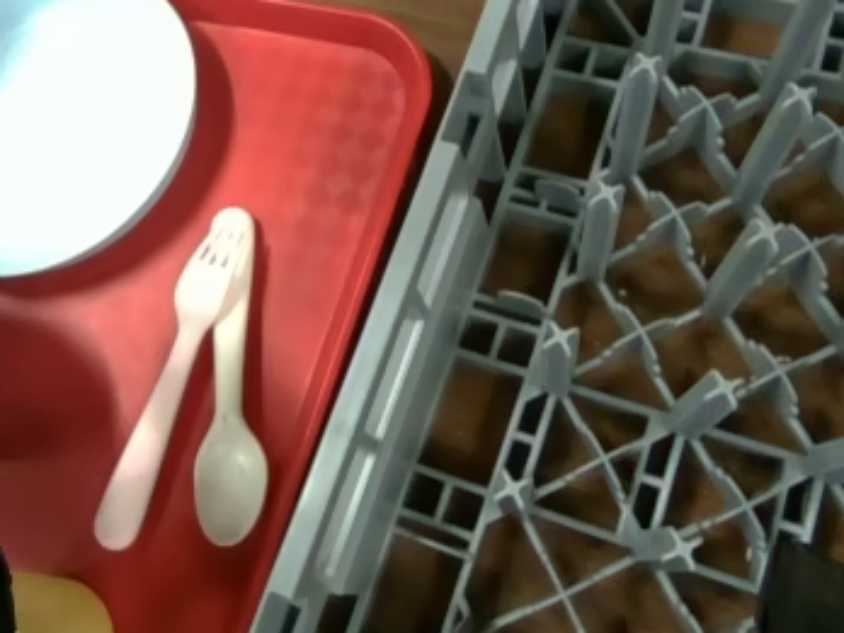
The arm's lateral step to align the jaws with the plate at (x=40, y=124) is 19.4 cm left.
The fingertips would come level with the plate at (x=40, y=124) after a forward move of 35.9 cm.
